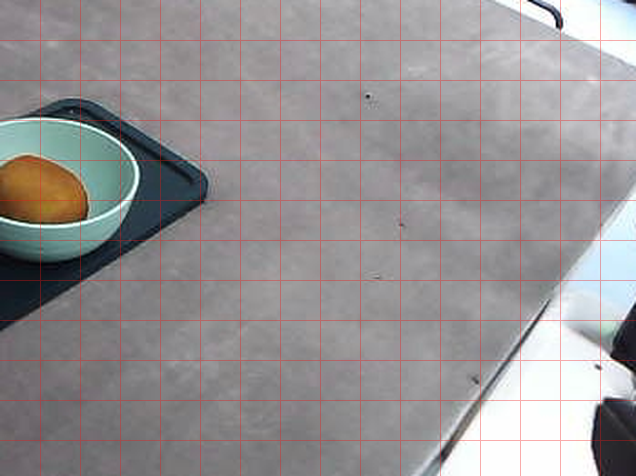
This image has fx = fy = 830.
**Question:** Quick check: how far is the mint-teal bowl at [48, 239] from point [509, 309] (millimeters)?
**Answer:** 341 mm

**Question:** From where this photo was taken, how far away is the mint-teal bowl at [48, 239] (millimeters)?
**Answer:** 517 mm

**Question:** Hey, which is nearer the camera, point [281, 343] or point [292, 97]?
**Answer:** point [281, 343]

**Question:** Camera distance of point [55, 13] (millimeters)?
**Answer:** 814 mm

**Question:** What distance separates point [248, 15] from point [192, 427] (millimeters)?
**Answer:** 550 mm

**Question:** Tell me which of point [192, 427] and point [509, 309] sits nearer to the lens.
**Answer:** point [192, 427]

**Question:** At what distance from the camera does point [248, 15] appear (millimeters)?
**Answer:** 907 mm

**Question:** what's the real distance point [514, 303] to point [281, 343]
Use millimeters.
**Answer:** 197 mm

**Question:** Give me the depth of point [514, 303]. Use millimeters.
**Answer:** 643 mm

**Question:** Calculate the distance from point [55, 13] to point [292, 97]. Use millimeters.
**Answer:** 252 mm

